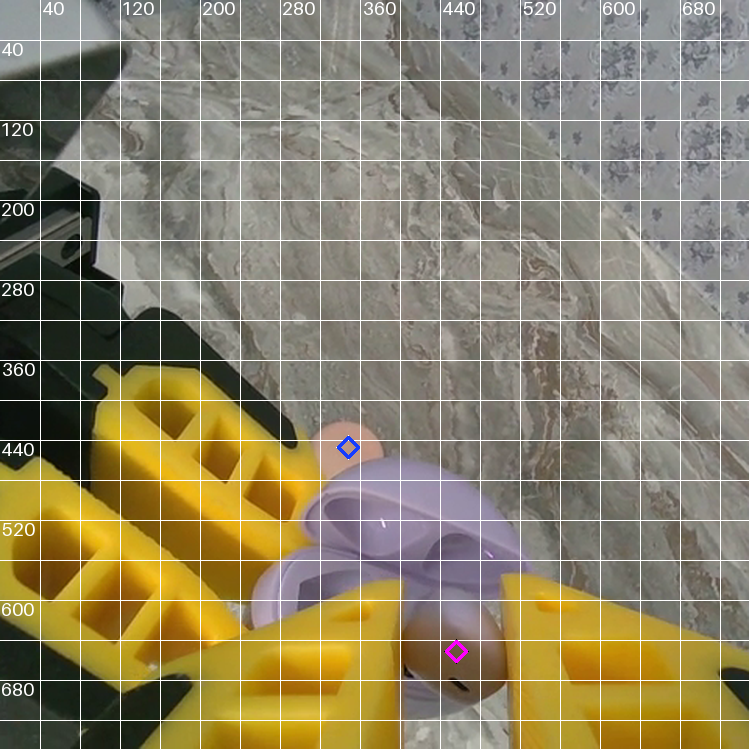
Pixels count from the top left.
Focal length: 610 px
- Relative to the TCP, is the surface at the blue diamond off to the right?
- no
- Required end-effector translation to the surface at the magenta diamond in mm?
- 0 mm right, then 1 mm down, then 8 mm back
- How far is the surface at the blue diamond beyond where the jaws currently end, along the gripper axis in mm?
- 266 mm
